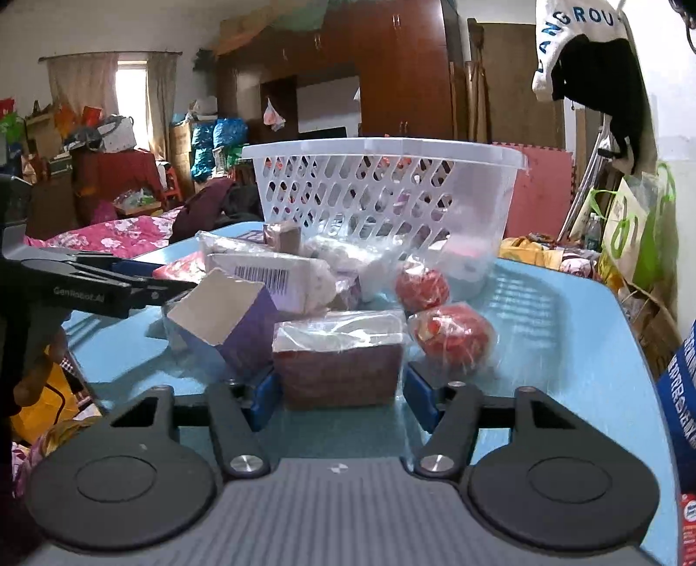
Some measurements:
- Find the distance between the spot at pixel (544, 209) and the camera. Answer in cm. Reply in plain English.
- The spot at pixel (544, 209) appears at a camera distance of 225.8 centimeters.
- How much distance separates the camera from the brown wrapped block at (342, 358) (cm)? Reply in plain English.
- The brown wrapped block at (342, 358) is at a depth of 12.1 centimeters.
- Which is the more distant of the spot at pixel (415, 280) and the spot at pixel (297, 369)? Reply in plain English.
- Between the spot at pixel (415, 280) and the spot at pixel (297, 369), the object deeper in the scene is the spot at pixel (415, 280).
